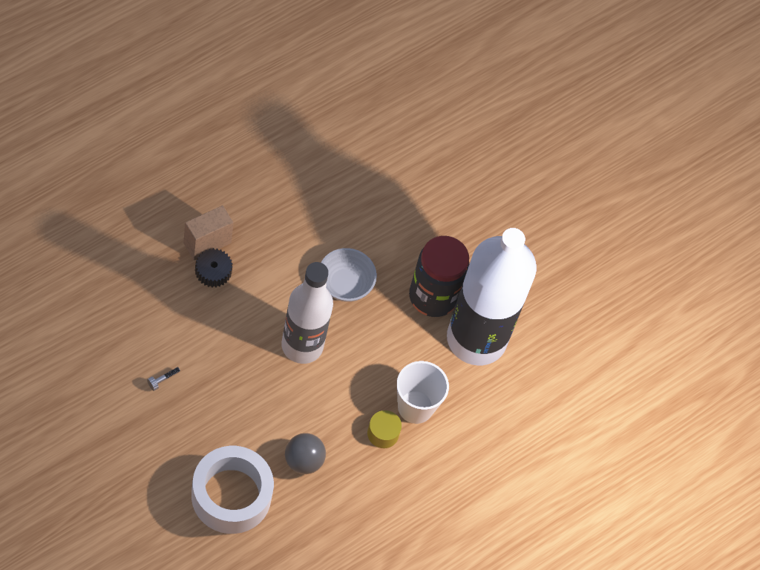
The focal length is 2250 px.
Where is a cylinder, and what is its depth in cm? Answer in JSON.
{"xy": [384, 429], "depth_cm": 309.9}
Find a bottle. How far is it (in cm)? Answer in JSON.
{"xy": [308, 316], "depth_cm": 303.1}
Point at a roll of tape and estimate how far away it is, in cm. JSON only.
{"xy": [241, 464], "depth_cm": 305.6}
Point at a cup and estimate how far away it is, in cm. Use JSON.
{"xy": [421, 391], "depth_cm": 315.7}
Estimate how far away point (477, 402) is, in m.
3.166
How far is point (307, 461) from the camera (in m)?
3.045
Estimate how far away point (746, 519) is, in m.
3.135
